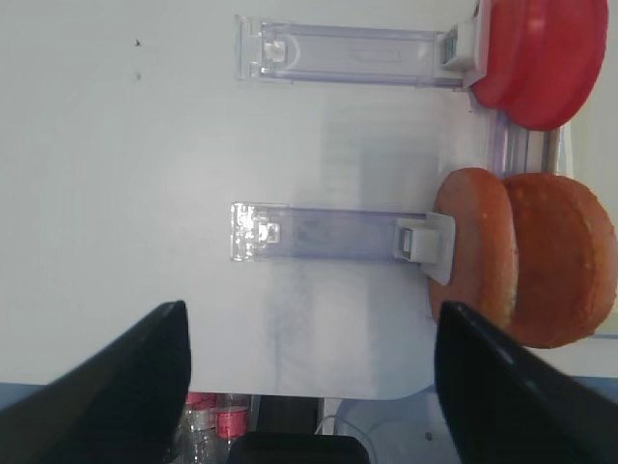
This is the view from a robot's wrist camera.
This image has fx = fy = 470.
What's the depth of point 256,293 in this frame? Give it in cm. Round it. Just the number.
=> 31
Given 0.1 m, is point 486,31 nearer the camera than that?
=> nope
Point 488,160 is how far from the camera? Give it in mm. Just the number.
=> 311
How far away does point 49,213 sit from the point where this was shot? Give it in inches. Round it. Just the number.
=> 12
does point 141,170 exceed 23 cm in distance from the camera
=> yep
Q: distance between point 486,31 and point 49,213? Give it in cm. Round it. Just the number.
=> 28
